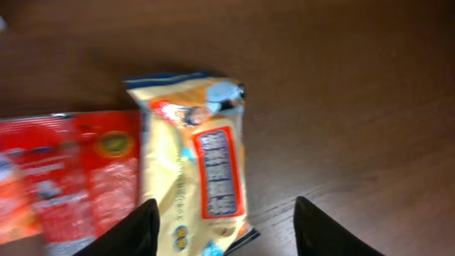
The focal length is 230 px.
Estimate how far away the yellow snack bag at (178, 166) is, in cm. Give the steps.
Physical span: about 9.7 cm
Opposite edges: (142, 171), (244, 157)
Span in pixels = sqrt((244 - 142)^2 + (171 - 157)^2) = 103 px
Distance = focal length * physical span / span in pixels = 230 * 9.7 / 103 = 21.7 cm
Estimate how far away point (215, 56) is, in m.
0.285
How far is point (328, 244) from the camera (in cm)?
6.4
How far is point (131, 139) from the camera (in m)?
0.218
